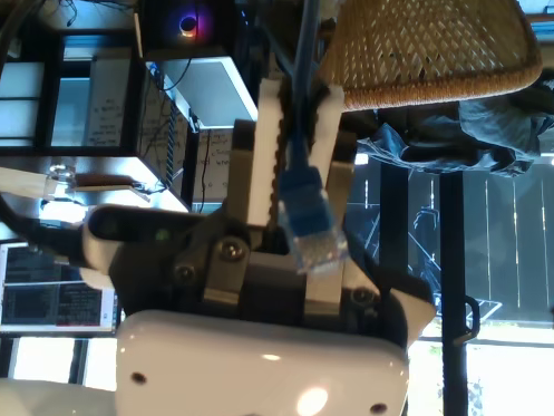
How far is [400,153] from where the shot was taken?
6.577 feet

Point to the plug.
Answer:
(308, 225)

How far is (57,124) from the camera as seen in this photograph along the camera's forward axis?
2.65 metres

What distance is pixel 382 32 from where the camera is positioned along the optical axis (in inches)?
58.23

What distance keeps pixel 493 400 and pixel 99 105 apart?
2.15m

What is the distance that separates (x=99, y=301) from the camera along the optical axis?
197.8 centimetres

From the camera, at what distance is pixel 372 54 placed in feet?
4.80

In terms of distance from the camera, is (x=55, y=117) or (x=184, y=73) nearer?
(x=184, y=73)

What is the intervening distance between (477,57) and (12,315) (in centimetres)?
157.6

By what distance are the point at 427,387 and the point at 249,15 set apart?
1428 mm

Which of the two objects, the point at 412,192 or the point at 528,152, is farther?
the point at 412,192

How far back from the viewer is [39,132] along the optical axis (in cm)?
258.6

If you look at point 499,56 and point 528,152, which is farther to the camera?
point 528,152

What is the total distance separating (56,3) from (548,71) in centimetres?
164.4

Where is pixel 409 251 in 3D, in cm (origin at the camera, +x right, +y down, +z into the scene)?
(53.4, 17.5, 275.3)

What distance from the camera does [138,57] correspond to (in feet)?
5.90

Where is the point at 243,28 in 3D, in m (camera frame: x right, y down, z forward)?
(-0.094, -0.503, 1.914)

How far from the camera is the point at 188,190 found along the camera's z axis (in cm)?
231.2
